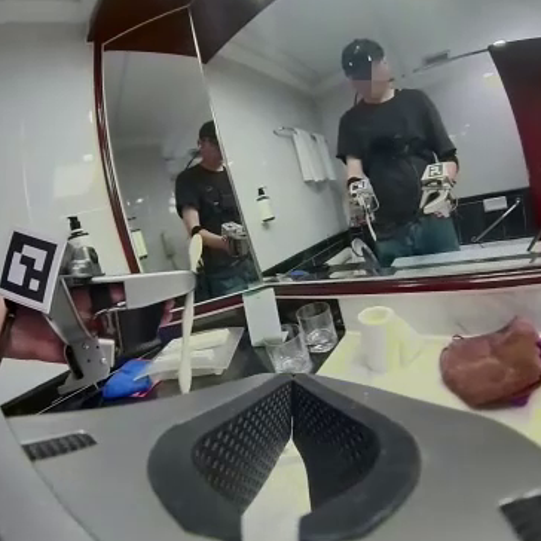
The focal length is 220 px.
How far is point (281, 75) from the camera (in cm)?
133.6
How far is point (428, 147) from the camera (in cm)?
82.2
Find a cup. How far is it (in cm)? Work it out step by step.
Pixel: (289, 355)
Edges: (269, 356), (304, 345)
Span in pixels = sqrt((304 - 269)^2 + (356 - 345)^2) = 37 px
Actual span ≈ 7.0 cm
Distance = focal length * actual span / span in pixels = 220 * 7.0 / 37 = 41.6 cm
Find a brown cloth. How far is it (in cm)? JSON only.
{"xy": [491, 369], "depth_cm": 23.5}
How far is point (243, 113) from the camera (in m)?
1.051
